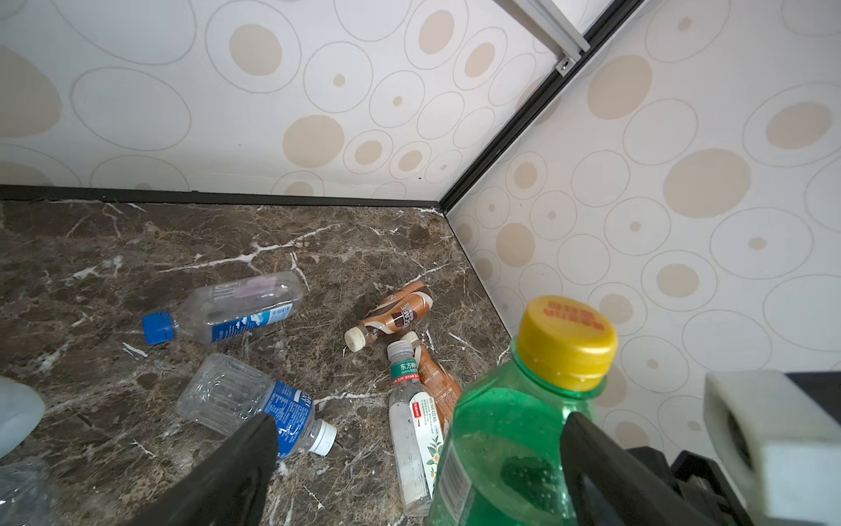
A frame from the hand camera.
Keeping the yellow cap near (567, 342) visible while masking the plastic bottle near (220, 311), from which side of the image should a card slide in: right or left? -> left
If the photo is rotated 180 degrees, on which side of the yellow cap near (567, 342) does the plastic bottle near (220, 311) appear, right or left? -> right
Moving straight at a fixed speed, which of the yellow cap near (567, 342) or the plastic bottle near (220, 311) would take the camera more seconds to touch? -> the plastic bottle
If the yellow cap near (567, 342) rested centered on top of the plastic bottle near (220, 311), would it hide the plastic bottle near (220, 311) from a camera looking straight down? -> no
